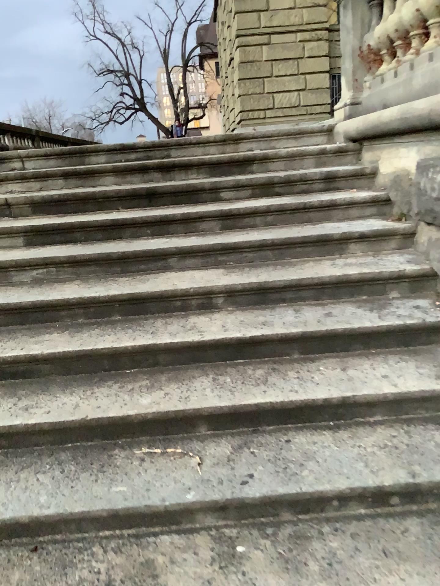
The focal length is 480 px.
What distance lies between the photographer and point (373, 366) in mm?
1979

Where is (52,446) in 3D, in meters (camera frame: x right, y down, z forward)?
(-0.62, 0.60, 1.81)

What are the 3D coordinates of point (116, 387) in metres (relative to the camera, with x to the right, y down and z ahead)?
(-0.41, 0.41, 1.96)

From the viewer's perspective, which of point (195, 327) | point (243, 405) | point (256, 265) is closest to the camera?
point (243, 405)

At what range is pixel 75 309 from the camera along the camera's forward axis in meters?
2.41

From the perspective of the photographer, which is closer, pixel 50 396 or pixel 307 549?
pixel 307 549

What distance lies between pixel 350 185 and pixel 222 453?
79.8 inches

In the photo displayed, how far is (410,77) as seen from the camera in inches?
110

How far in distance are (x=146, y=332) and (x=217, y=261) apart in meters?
0.62

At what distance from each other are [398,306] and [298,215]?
93 cm

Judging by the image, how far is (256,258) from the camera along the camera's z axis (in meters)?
2.54

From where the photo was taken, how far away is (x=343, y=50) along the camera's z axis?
12.5ft

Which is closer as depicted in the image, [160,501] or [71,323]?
[160,501]

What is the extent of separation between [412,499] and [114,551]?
38.6 inches

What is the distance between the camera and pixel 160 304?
7.87 feet

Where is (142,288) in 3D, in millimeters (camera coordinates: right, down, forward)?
(-382, 9, 2406)

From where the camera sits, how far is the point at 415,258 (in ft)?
7.93

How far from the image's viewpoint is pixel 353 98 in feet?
12.3

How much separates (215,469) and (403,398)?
758mm

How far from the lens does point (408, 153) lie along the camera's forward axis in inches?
98.5

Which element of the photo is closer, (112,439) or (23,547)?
(23,547)

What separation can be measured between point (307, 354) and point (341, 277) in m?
0.48

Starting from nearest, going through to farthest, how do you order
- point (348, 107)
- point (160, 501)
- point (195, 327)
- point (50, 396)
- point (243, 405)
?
point (160, 501)
point (243, 405)
point (50, 396)
point (195, 327)
point (348, 107)
